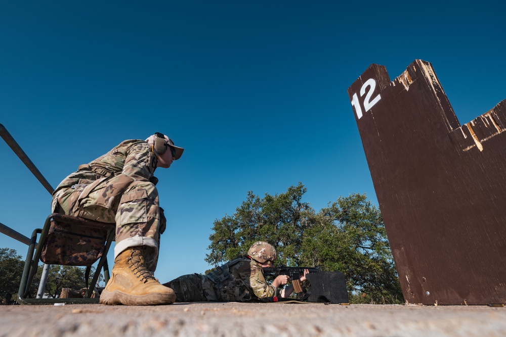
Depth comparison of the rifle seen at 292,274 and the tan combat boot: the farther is the rifle.
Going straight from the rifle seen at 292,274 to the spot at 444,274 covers 225 centimeters.
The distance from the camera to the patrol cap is 216 centimeters.
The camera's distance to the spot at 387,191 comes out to 170 centimeters.
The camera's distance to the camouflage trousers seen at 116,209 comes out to 174 centimeters.
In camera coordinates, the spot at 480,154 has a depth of 131 centimeters.
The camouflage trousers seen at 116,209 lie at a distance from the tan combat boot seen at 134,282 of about 59 centimeters.
